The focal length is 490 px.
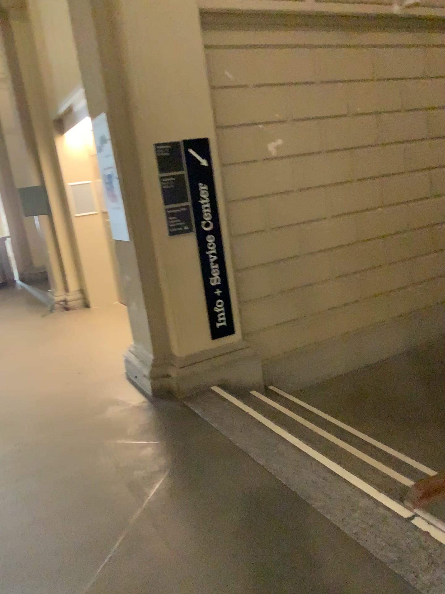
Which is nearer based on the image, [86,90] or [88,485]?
[88,485]

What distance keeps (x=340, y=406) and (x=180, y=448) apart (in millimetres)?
1569

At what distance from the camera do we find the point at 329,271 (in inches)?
177

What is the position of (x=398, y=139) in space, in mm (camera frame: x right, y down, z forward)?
(1706, -1455, 4742)

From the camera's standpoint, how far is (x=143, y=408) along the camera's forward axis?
351 centimetres

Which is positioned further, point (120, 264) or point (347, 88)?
point (347, 88)

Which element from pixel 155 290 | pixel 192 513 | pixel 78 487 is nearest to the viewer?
pixel 192 513

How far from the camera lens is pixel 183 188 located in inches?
141

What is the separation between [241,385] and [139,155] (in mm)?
1861

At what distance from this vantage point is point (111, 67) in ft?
11.0

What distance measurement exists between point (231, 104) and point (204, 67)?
344 mm

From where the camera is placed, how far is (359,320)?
188 inches

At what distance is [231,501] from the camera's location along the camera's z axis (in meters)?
2.35

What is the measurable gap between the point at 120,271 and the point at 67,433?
1292mm

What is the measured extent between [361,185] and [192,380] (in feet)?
7.90

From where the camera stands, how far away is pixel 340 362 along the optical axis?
466 cm

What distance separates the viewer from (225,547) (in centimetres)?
206

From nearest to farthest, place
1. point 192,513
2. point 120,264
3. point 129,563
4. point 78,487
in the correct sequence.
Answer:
point 129,563, point 192,513, point 78,487, point 120,264

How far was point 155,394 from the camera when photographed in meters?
3.70

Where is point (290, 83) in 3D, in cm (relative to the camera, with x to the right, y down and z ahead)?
(56, -169, 403)

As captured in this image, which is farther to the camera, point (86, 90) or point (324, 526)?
point (86, 90)

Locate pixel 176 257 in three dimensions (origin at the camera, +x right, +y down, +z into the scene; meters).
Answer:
(-0.33, -0.24, 3.60)

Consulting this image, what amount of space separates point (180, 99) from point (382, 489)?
2741 mm
